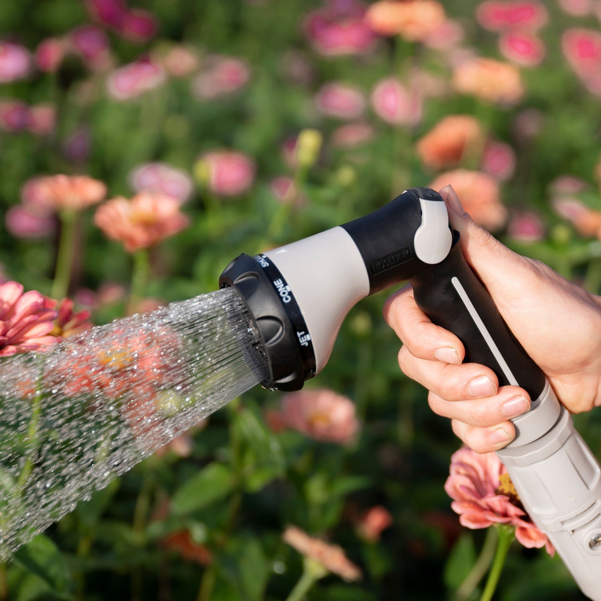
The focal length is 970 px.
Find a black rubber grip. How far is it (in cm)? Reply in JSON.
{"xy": [466, 324], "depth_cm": 55.8}
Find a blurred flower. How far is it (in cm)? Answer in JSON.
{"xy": [489, 496], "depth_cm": 57.6}
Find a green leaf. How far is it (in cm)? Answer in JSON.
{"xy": [202, 489], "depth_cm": 75.1}
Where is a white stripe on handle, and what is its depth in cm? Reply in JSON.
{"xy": [484, 331], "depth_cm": 55.9}
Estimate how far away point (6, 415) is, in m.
0.584
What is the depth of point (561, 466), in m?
0.565
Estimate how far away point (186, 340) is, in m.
0.541
